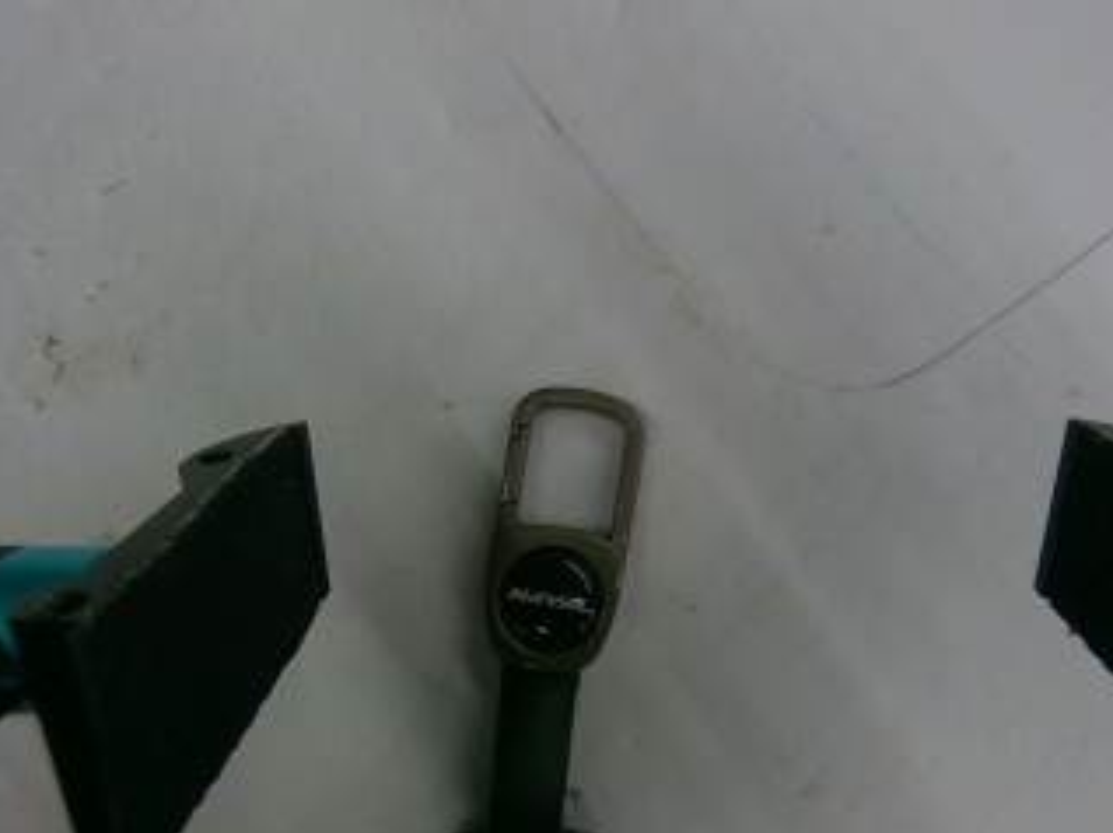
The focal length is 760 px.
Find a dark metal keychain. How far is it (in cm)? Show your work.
Pixel: (554, 565)
Opposite edges: (488, 606), (605, 625)
Apparent size = sqrt((605 - 488)**2 + (625 - 606)**2) = 119 px
Physical size ~ 1.8 cm
Distance = focal length * physical size / apparent size = 760 * 1.8 / 119 = 11.5 cm
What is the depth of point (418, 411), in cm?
12.3
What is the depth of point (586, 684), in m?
0.121
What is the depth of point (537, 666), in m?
0.112
